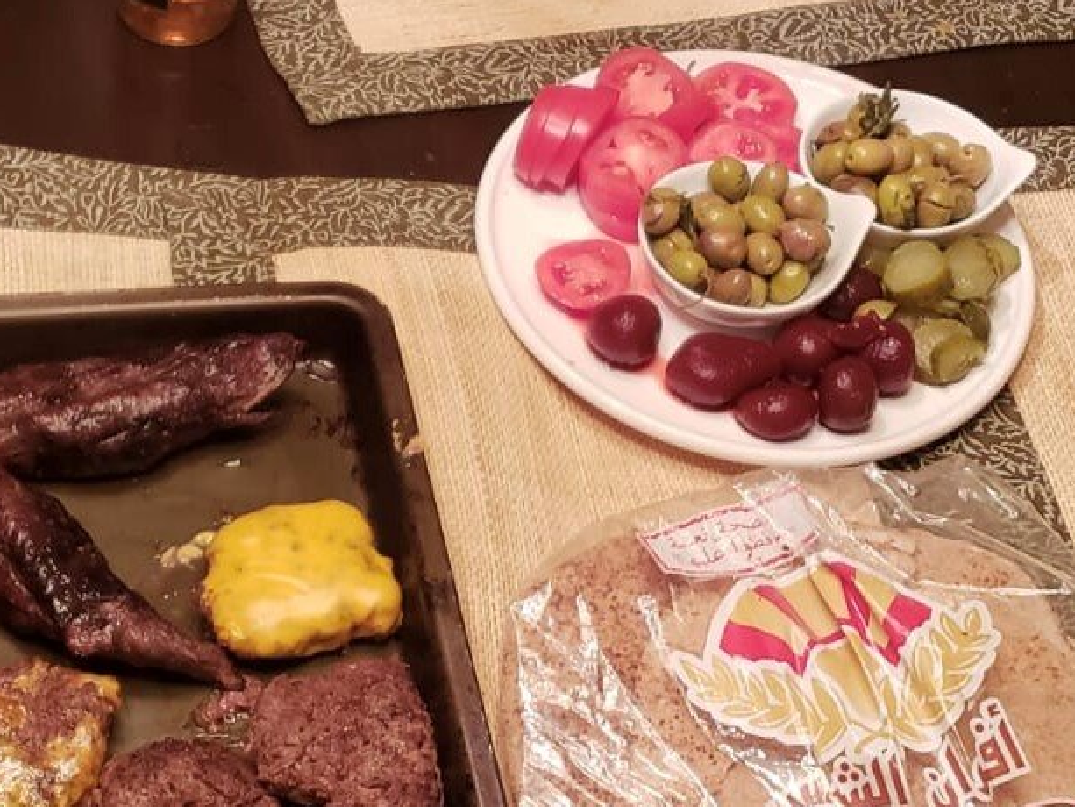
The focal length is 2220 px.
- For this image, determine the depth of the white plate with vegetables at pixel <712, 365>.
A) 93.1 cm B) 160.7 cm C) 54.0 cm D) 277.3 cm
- A) 93.1 cm
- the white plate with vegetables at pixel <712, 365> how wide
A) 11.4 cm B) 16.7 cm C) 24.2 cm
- C) 24.2 cm
